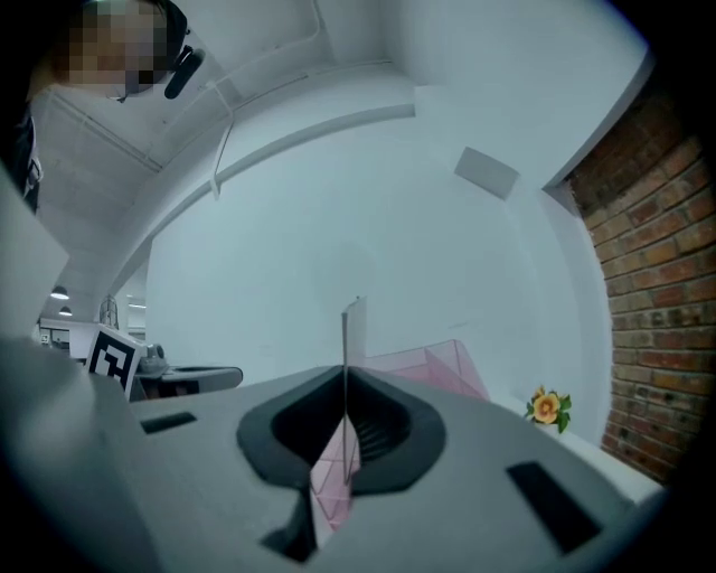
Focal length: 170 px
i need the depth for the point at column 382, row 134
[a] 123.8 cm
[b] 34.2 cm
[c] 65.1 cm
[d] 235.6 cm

c

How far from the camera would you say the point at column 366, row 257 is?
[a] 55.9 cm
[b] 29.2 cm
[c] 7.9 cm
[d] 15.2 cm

a

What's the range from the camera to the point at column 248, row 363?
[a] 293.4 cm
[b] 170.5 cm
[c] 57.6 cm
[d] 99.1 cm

c

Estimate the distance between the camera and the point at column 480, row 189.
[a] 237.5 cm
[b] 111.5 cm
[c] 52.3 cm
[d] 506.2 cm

c

